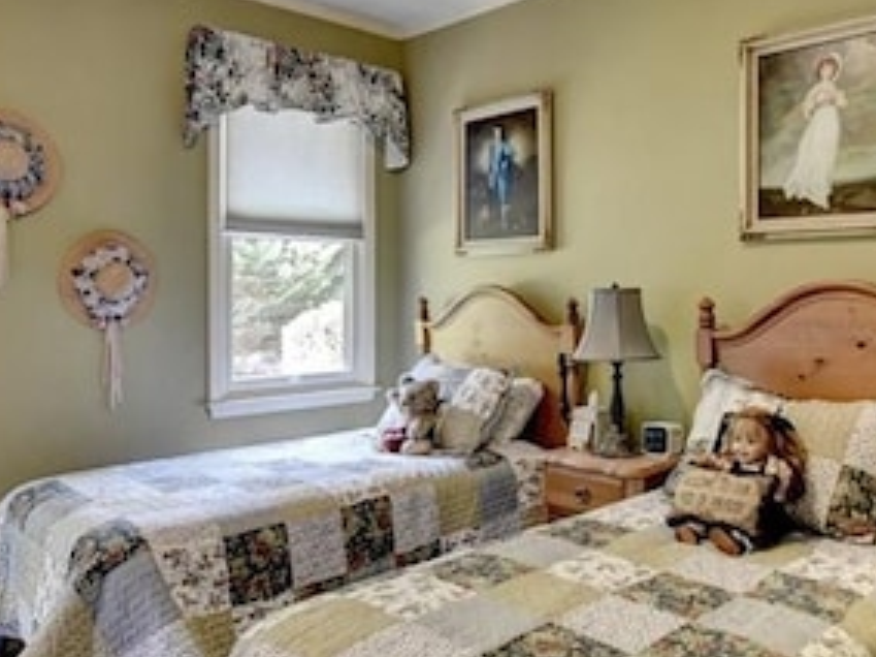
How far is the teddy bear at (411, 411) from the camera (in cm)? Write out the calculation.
Edges: (411, 377), (411, 454)
True size ≈ 31.6 cm
Apparent size = 454 - 377 = 77 px
Focal length ≈ 820 px
Depth = focal length * true size / apparent size = 820 * 31.6 / 77 = 336.5 cm
